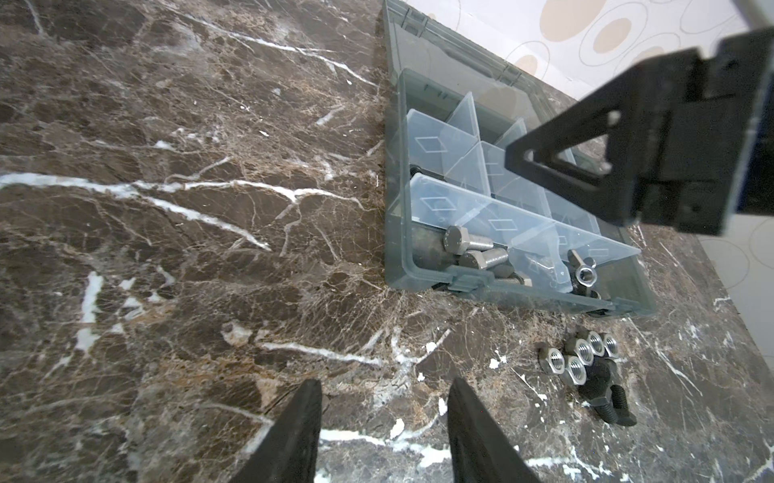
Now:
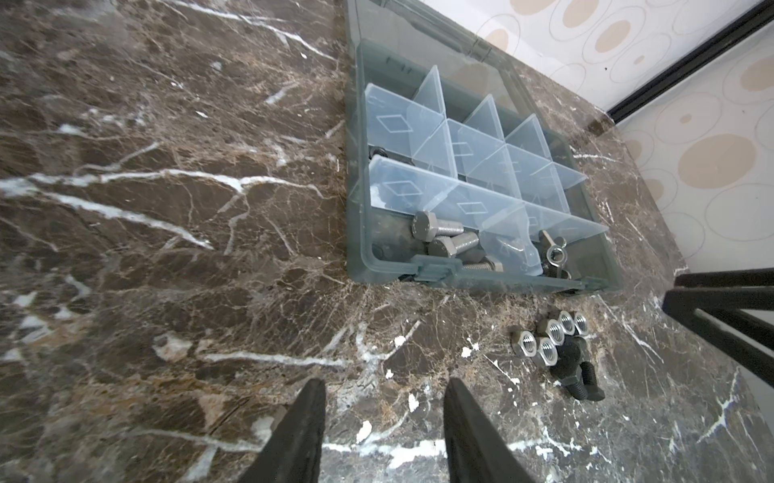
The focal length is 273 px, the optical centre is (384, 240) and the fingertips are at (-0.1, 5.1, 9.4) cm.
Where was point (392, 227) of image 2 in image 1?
[425, 240]
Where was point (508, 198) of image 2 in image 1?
[539, 217]
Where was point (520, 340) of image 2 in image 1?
[547, 357]
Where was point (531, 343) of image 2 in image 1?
[559, 360]
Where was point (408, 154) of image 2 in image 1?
[441, 172]
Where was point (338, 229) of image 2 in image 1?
[376, 238]
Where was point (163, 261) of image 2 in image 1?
[231, 259]
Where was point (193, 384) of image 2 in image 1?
[252, 368]
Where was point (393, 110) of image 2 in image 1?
[430, 132]
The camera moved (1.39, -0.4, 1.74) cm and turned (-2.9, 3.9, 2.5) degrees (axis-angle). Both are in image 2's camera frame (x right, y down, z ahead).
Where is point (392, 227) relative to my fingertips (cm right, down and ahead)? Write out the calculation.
Same point in image 1: (425, 240)
Lens distortion: small
Corrected for the turn = (425, 240) rotated by (2.9, -3.9, -2.5) degrees = (406, 225)
Disparity in x = 406 - 392 = 14 px
Pixels from centre = 406 - 384 = 22 px
Depth = (focal length * move right - pixels from centre * move ahead) / disparity = (273 * 1.39 - 22 * 1.74) / 14 = (379.47 - 38.28) / 14 = 341.19 / 14 = 24.4 cm
Right of the camera ≈ 0.7 cm
Down from the camera ≈ -1.0 cm
Offset = (right, down, depth) - fingertips = (0.7, -1.0, 24.4) - (-0.1, 5.1, 9.4) = (0.8, -6.1, 15.0) cm
Would closing now pinch that exact spot? no
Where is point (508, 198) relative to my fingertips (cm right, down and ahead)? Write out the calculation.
Same point in image 1: (539, 217)
Lens distortion: small
Corrected for the turn = (539, 217) rotated by (2.9, -3.9, -2.5) degrees = (515, 198)
Disparity in x = 515 - 508 = 7 px, too small to triangulate
Estimated depth ≈ 23.3 cm
Right of the camera ≈ 10.6 cm
Down from the camera ≈ -3.3 cm
Offset = (right, down, depth) - fingertips = (10.6, -3.3, 23.3) - (-0.1, 5.1, 9.4) = (10.7, -8.4, 13.9) cm
Would closing now pinch that exact spot? no
